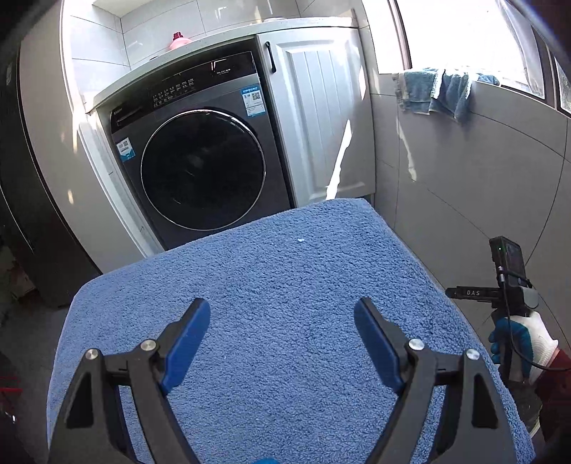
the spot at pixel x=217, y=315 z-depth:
21.8 centimeters
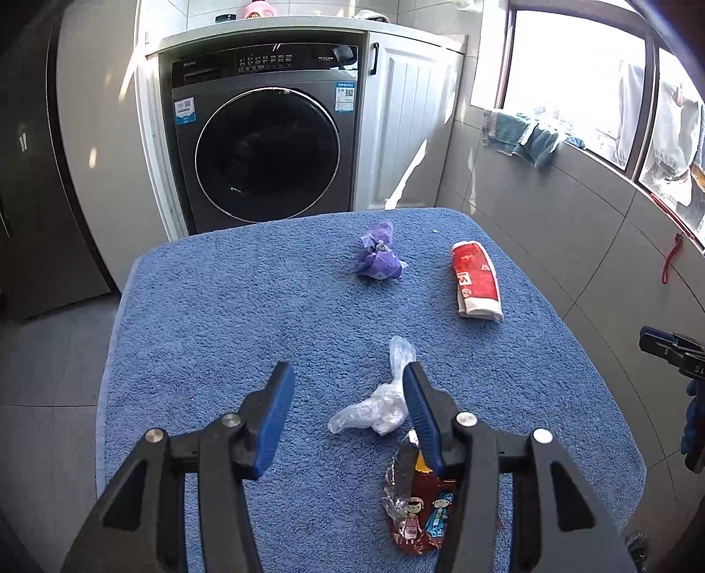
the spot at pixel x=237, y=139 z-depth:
67.7 centimeters
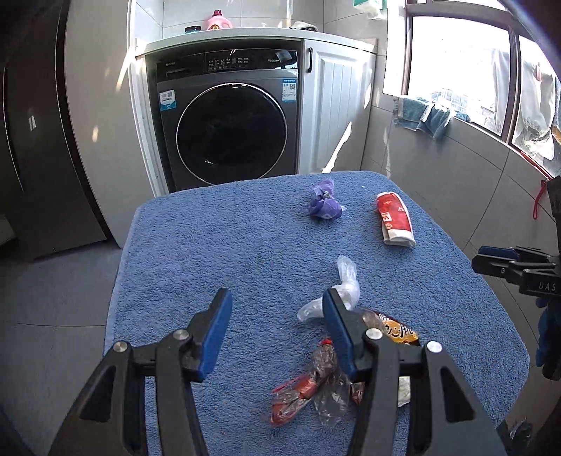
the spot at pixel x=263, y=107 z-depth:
77.7 centimeters
